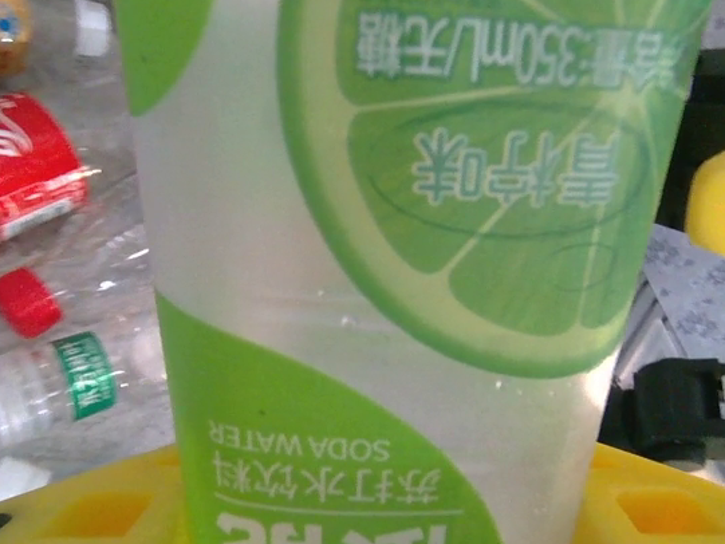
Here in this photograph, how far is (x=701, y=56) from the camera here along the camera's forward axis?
6.82 inches

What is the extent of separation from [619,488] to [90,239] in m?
0.308

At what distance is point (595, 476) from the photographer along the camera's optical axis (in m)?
0.072

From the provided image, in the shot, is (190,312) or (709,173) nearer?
(190,312)

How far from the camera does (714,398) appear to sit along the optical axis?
0.409 metres

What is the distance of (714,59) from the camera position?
0.170m

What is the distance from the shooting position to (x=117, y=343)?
29.7 cm

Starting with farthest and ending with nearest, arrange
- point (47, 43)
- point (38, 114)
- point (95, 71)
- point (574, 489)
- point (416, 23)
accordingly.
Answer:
point (95, 71) → point (47, 43) → point (38, 114) → point (574, 489) → point (416, 23)

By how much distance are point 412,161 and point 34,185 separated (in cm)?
25.5

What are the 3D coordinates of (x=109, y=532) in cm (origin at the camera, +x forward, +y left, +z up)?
(6.7, 3.2, -3.3)

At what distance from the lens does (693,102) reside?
0.177 meters

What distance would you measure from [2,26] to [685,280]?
30.61 inches

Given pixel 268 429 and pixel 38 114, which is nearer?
pixel 268 429

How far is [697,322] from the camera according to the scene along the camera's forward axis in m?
0.715

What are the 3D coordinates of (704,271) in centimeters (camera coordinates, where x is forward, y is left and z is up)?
(68.7, -45.7, 0.1)

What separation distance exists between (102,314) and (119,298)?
1.3 centimetres

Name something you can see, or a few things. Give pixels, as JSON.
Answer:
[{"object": "clear lime-labelled bottle", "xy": [396, 280]}]

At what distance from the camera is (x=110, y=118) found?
1.097 ft
